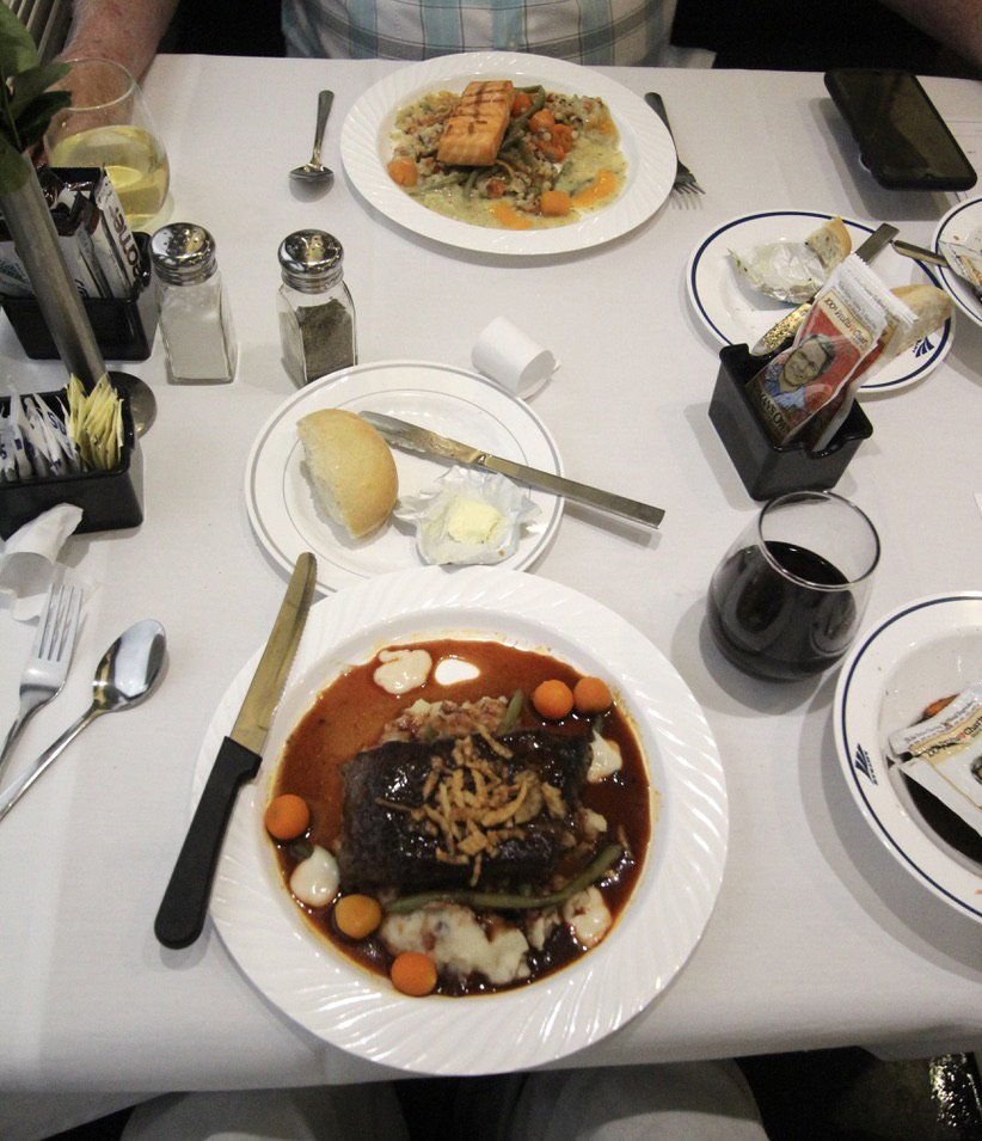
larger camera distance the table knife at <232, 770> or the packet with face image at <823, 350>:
The packet with face image
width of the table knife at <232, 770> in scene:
2 centimetres
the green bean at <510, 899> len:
11 centimetres
